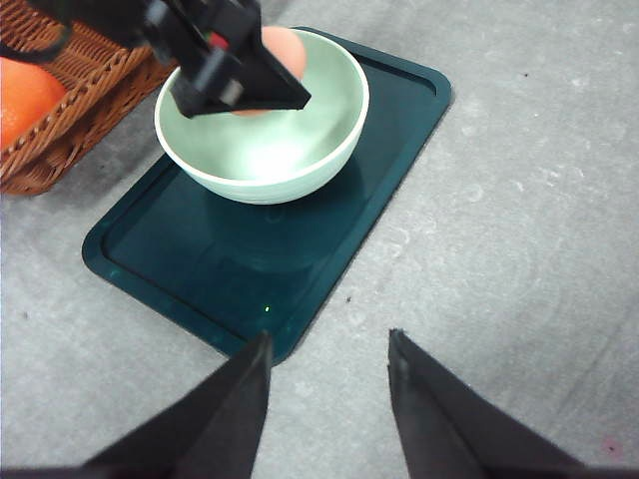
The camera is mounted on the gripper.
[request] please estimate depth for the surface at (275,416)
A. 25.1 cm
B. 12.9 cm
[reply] A
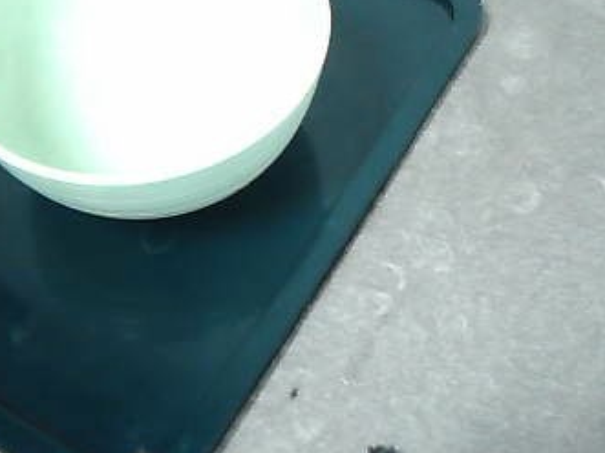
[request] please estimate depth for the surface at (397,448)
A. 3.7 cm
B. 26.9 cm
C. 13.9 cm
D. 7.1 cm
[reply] B
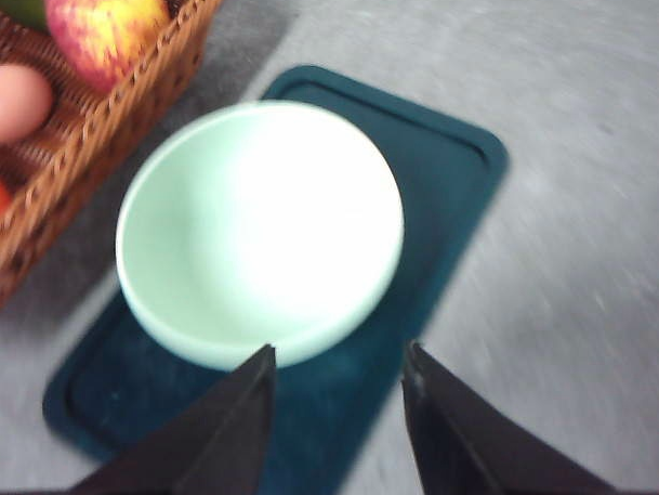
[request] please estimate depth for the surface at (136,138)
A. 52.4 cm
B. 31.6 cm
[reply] B
